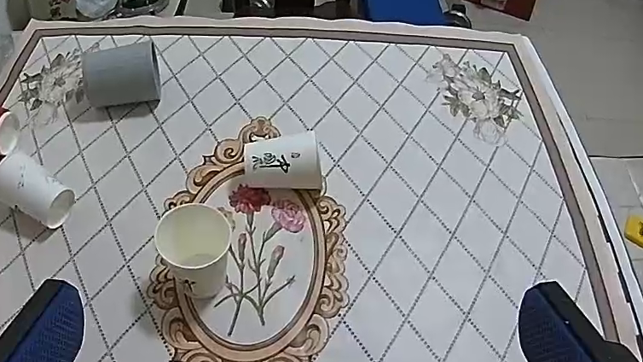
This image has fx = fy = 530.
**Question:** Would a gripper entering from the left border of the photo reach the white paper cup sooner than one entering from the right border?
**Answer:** yes

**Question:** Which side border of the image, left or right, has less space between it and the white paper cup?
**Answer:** left

